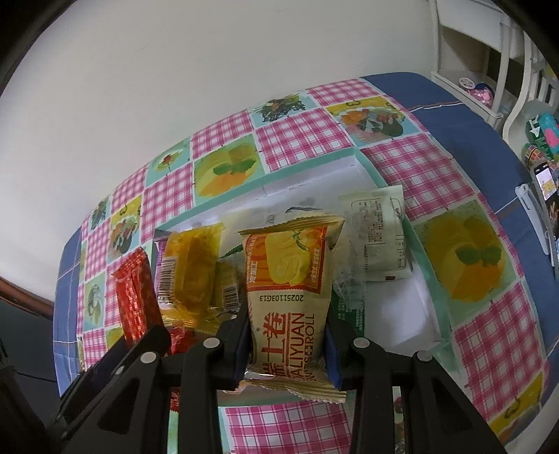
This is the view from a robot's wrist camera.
Input: distance camera pixel (x=164, y=261)
I need it in millimeters. A rough figure will do.
Output: about 182 mm
Input: distance camera pixel (x=331, y=285)
I need it in millimeters. A rough figure will do.
Output: about 101 mm
Input: distance camera pixel (x=380, y=127)
I need it in millimeters. A rough figure will do.
Output: about 259 mm
Input: distance camera pixel (x=289, y=89)
I need it in millimeters. A rough figure will do.
Output: about 342 mm
Input: distance camera pixel (x=251, y=89)
I need it in millimeters. A rough figure will do.
Output: about 327 mm
Input: distance camera pixel (x=234, y=263)
I need it in millimeters. A rough figure will do.
Output: about 216 mm
Input: Find the distance between pixel (x=251, y=89) and pixel (x=331, y=285). I need it in millimeters. A rough figure will do.
Output: about 400 mm
Input: i need the depth for pixel (x=427, y=248)
I need it in millimeters. A rough figure will do.
Output: about 185 mm
